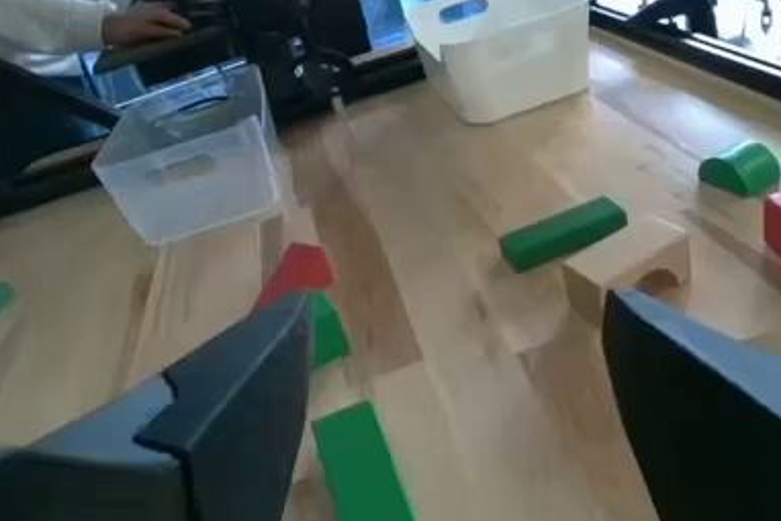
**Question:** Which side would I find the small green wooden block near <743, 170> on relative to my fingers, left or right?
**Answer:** Right.

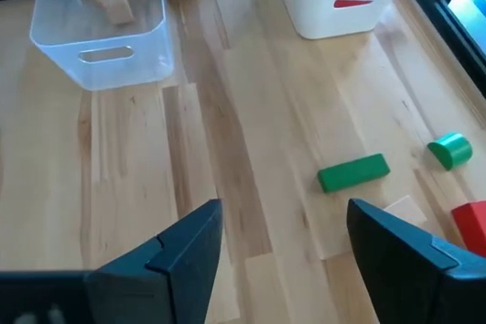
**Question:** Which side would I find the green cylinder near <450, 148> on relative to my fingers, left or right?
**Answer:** Right.

